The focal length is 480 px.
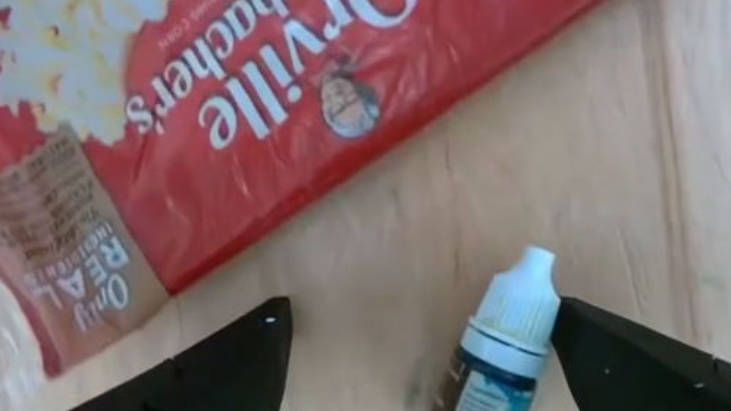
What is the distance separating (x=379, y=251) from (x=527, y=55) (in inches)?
1.93

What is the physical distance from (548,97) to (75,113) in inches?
3.47

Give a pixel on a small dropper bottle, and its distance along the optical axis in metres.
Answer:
[493, 382], 0.091 metres

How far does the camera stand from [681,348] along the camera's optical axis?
0.076 meters

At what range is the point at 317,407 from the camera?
0.105m

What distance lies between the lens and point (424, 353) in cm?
10.4

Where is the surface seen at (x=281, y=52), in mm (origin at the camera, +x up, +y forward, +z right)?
(26, 83, -14)

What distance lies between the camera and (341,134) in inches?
3.38

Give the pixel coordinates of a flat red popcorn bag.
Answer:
(198, 96)

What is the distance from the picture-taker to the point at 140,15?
0.082m

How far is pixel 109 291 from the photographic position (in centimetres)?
8.4

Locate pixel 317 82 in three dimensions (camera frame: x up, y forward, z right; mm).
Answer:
(21, 84, -8)

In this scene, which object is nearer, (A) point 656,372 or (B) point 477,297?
(A) point 656,372

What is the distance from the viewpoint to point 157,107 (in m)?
0.082

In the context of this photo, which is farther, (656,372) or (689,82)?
(689,82)

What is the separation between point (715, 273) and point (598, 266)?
0.027 metres

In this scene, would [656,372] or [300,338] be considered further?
[300,338]

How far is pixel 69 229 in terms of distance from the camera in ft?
0.270

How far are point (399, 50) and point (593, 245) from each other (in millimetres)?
59
